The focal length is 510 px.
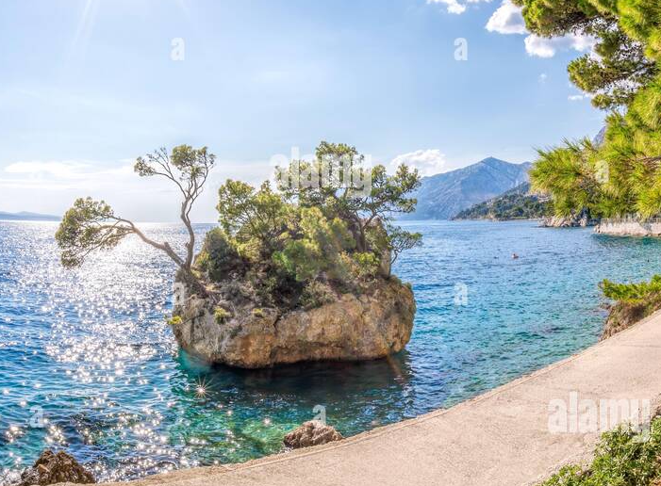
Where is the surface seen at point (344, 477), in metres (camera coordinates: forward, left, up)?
(6.35, -0.16, -2.82)

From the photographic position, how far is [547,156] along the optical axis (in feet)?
17.2

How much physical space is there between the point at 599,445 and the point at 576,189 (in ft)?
9.67

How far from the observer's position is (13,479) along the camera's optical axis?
11.4m

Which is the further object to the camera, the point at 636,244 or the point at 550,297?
the point at 636,244

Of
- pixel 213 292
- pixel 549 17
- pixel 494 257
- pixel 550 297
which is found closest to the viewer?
pixel 549 17

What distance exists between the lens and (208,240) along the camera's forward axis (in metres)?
21.7

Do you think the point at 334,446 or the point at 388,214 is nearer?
the point at 334,446

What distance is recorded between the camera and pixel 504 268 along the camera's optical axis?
51639 mm

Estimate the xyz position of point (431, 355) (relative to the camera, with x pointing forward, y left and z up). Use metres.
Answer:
(21.40, -4.11, -4.56)

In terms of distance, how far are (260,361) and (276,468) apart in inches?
483

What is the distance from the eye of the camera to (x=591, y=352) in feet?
37.0

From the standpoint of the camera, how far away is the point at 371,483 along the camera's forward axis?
621cm

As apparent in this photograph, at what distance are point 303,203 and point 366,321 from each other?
6212mm

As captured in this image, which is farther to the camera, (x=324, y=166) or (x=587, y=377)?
(x=324, y=166)

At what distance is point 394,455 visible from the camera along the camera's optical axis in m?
6.93

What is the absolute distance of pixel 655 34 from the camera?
4606mm

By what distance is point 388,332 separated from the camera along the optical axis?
20362mm

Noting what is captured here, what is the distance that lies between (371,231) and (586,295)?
56.5ft

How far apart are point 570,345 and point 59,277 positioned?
5541cm

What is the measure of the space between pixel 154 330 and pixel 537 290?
25.4 meters

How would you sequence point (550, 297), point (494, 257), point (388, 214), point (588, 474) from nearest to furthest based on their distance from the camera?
1. point (588, 474)
2. point (388, 214)
3. point (550, 297)
4. point (494, 257)

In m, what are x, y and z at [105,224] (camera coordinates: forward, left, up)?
(19.56, 8.72, 0.76)
